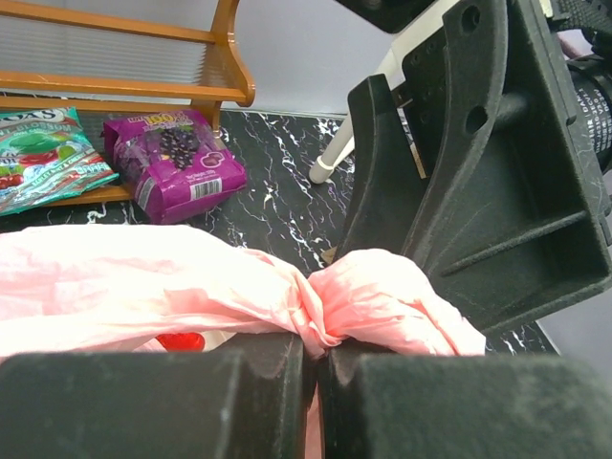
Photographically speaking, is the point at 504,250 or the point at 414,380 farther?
the point at 504,250

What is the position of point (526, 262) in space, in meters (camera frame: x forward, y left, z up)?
(0.134, -0.073, -0.011)

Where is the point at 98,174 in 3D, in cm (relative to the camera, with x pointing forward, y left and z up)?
(51.6, 25.7, 6.8)

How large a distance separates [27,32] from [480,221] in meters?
0.571

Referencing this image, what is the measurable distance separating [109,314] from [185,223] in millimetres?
518

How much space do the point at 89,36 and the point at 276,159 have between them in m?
0.337

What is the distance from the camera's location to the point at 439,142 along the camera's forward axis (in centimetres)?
16.8

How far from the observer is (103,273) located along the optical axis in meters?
0.085

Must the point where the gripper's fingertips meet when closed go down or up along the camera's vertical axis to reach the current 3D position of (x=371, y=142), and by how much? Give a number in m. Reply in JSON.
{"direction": "up", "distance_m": 0.056}

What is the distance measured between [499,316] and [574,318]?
2.661 ft

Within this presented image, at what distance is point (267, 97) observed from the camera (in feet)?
2.701

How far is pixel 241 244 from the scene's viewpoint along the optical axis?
603 mm

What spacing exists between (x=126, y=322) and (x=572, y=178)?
130mm

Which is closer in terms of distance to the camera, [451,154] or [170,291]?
[170,291]

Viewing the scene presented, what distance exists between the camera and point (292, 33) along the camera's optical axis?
0.731 meters

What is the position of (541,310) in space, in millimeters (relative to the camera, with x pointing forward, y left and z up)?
(124, -73, -25)

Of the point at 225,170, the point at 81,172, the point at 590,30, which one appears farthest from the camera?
the point at 225,170

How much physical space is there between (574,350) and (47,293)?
936 mm

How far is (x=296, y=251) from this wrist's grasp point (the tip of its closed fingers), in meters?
0.490

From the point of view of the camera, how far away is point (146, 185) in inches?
20.15

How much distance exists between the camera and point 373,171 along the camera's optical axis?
174 mm

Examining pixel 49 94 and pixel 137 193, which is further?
pixel 49 94

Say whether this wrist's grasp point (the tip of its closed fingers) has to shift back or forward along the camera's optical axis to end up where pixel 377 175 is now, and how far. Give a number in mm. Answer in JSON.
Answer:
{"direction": "forward", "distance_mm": 24}

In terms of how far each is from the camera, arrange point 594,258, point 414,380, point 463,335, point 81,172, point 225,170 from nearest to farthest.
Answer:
point 414,380 < point 463,335 < point 594,258 < point 81,172 < point 225,170

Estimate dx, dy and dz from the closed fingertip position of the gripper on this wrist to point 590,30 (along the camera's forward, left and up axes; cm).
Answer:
(1.5, -11.5, 10.1)

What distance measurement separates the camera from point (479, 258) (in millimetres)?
126

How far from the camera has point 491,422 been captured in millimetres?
30
